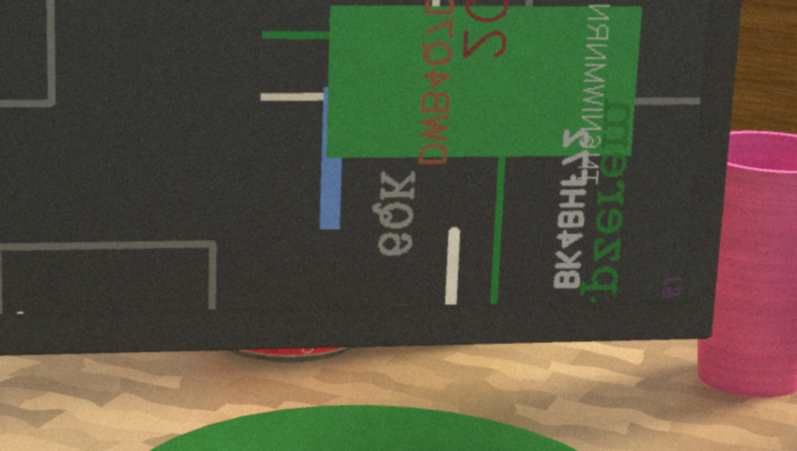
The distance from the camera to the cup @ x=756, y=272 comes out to 0.863 meters.
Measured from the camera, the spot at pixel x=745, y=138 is 0.903 meters away.
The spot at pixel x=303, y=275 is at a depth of 0.528 meters.
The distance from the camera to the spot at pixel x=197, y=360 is 0.901 meters.
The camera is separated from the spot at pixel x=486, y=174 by 0.527 meters.
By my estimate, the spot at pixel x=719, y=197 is 0.541 meters from the camera.
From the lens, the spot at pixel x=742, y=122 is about 1.832 meters away.
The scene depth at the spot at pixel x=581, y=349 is 0.933 meters.
